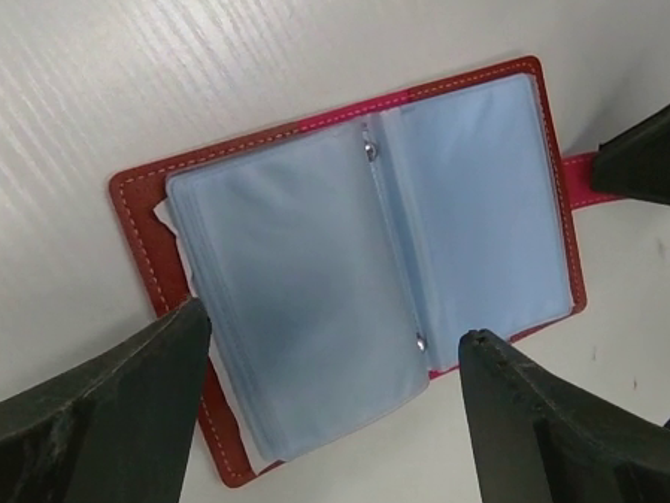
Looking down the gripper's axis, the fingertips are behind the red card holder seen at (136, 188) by 4.1 cm.
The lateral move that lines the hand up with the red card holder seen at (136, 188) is 5.6 cm to the left.
